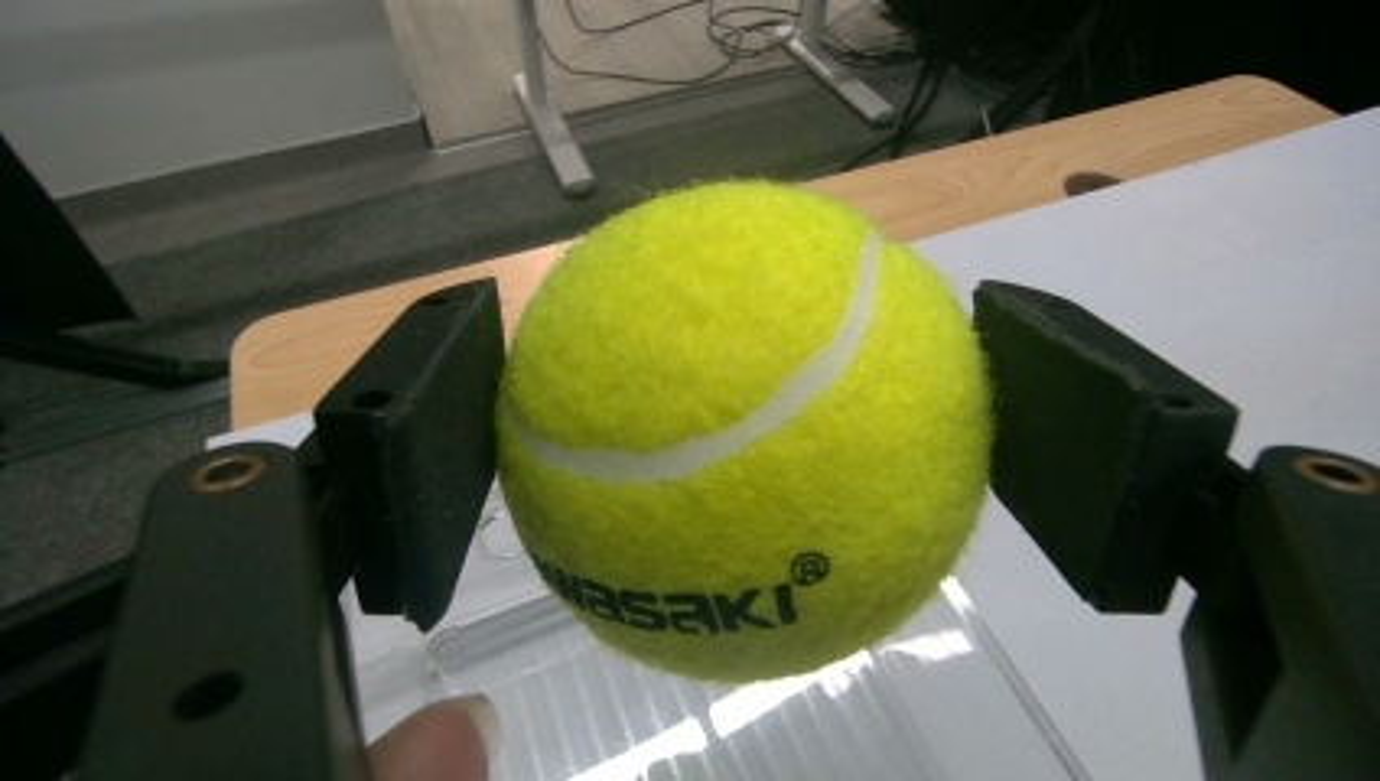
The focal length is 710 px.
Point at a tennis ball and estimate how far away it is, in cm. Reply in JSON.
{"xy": [743, 424], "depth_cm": 6.4}
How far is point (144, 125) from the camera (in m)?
1.503
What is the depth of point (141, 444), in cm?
111.7
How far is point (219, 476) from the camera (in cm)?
7.3
